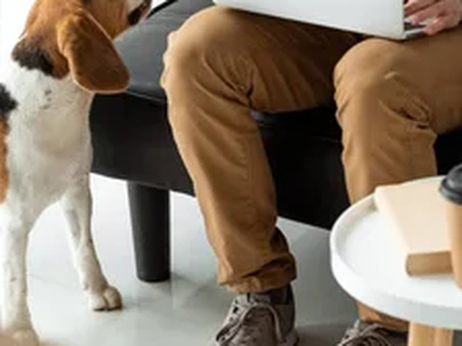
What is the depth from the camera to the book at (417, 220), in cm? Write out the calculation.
Edge pixels: (406, 182), (422, 275)
Actual size parallel to the image plane ≈ 10.8 cm
Size in the image = √((422 - 406)² + (275 - 182)²) = 94 px
Focal length ≈ 1760 px
Distance = focal length · actual size / size in the image = 1760 · 10.8 / 94 = 202.2 cm
